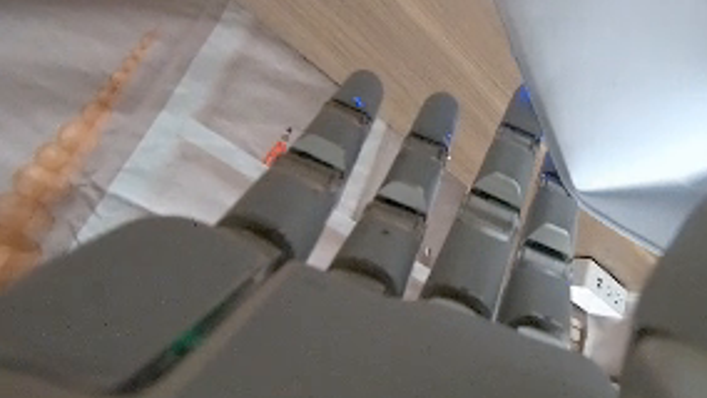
Compute the depth of the point at 105,48 in camera coordinates. I need it in inches. Answer in a sentence.
Answer: The range from the camera to the point at 105,48 is 19 inches.
is the point at 245,6 closer than 12 inches to the camera
Return a boolean.
Answer: False
Any idea how far the point at 1,16 is from the point at 88,215? I need it in inches. Answer in a sentence.
Answer: The distance of the point at 1,16 from the point at 88,215 is about 5 inches.
What distance separates the point at 265,155 from the camera? I need it in inches. Answer in a sentence.
Answer: Along the camera's viewing axis, the point at 265,155 is 21 inches out.
